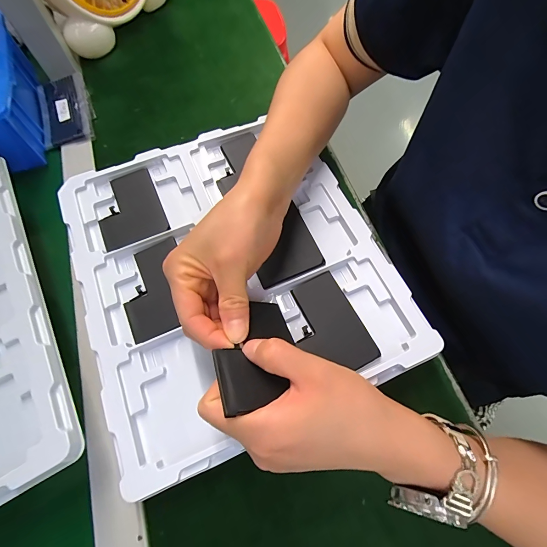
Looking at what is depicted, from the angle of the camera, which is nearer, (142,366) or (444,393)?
(142,366)

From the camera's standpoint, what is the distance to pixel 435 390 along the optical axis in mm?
336

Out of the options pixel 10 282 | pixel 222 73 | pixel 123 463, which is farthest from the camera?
pixel 222 73

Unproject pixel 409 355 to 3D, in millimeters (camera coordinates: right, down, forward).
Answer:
(115, 69, 264)

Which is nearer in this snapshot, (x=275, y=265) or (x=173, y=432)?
(x=173, y=432)

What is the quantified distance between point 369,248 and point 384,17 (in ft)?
0.631

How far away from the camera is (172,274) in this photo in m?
0.225

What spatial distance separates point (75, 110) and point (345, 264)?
418 mm

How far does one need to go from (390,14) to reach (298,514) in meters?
0.416

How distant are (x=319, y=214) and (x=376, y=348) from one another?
0.149 metres

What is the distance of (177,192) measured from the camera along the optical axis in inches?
13.82

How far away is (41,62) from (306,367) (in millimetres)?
552

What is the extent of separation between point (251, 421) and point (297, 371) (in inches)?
1.51

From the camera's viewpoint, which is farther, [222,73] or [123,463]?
[222,73]

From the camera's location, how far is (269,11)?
3.659 feet

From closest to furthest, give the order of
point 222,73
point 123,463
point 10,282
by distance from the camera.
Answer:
point 123,463 → point 10,282 → point 222,73

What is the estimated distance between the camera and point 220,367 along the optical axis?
0.195 meters

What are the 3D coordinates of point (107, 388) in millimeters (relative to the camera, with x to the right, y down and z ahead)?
(-139, 96, 262)

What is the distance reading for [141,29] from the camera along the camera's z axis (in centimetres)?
50.8

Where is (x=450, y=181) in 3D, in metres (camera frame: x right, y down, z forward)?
(0.126, -0.066, 0.224)

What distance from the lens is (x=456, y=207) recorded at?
227 millimetres

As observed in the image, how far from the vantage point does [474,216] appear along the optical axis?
0.714 feet

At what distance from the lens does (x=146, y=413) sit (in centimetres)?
25.9
